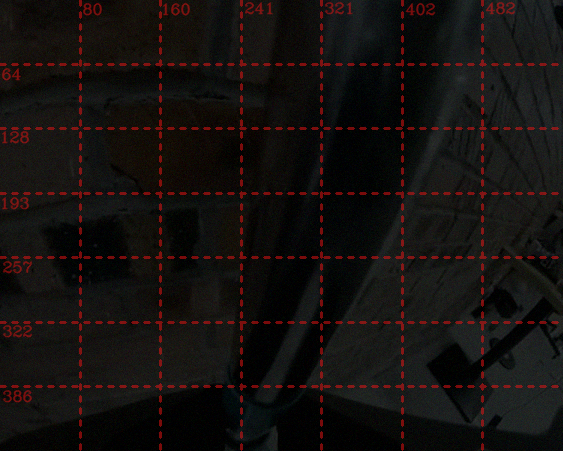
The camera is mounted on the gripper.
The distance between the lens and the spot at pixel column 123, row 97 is 8.9 cm.
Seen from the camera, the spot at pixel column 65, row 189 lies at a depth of 9.0 cm.
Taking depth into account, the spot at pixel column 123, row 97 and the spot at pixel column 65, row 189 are 5.5 cm apart.
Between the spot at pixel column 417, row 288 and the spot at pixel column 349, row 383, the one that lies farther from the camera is the spot at pixel column 349, row 383.
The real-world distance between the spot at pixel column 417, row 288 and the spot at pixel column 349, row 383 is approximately 59.2 cm.
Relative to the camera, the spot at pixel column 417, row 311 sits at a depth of 54.5 cm.
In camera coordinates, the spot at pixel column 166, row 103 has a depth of 10.0 cm.
